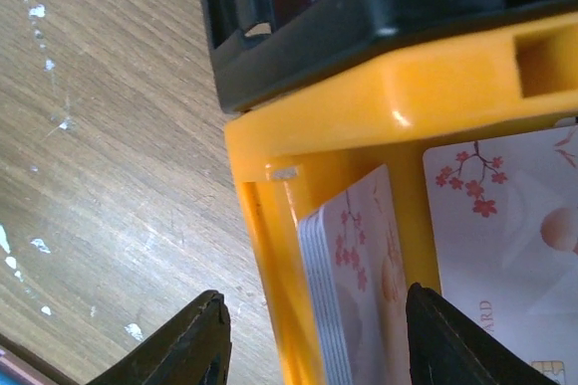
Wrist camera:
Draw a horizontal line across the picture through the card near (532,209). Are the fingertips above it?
no
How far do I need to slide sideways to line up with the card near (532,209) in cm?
right 6.0
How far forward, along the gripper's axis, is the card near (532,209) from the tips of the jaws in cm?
2.2
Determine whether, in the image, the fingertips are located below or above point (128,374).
above
